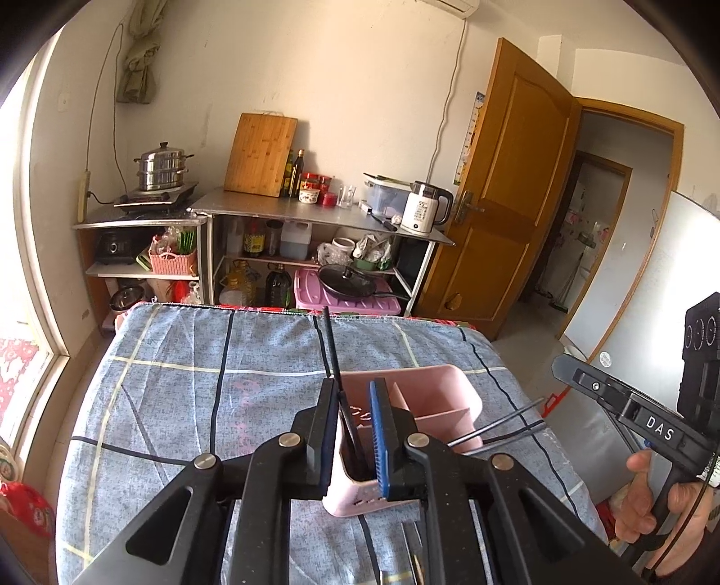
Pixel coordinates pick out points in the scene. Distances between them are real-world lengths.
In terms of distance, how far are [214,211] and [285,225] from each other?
47.1 cm

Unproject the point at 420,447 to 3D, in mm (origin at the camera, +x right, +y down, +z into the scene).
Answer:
(19, 40, 76)

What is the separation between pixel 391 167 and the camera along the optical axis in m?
1.418

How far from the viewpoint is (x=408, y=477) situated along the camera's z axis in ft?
0.225

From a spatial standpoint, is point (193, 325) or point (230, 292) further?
point (230, 292)

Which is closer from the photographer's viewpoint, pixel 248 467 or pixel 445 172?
pixel 248 467

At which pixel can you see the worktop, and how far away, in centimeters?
(180, 383), 32.9 centimeters

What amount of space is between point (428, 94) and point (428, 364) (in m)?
1.548

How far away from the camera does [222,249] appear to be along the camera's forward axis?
49.68 inches

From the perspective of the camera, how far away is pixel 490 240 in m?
1.429

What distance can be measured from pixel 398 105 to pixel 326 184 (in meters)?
0.628

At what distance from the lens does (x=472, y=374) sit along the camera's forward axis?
19.69 inches

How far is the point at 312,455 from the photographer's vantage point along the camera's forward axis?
74 mm

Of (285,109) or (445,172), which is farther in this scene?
(445,172)

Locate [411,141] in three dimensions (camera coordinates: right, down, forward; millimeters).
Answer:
(315, -999, 1346)

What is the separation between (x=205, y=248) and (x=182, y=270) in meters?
0.147

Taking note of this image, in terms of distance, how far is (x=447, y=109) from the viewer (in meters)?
1.247

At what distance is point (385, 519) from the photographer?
24.9 cm

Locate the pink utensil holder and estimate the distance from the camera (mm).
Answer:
(450, 392), 287 mm

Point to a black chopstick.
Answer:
(335, 360)
